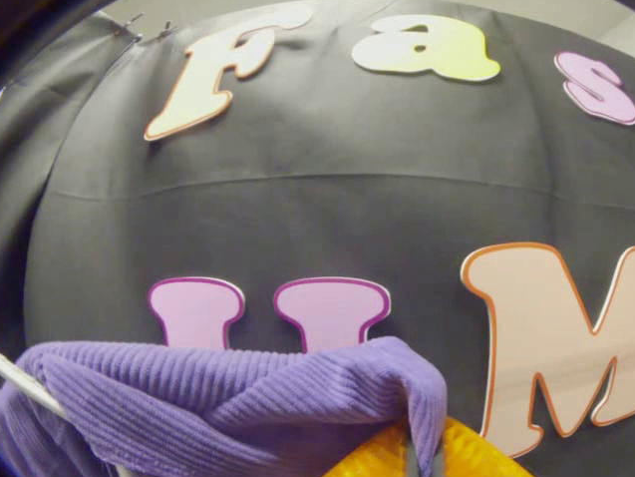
### Would you say the spot at column 517, row 187 lies more than 100 millimetres from where the camera is?
yes

### Could you figure out which of the spot at column 251, row 228 and the spot at column 197, row 82 is farther away?
spot at column 197, row 82

### Compute the depth of the spot at column 488, row 233 in camera coordinates. I need it in millimeters. Just the number.
305

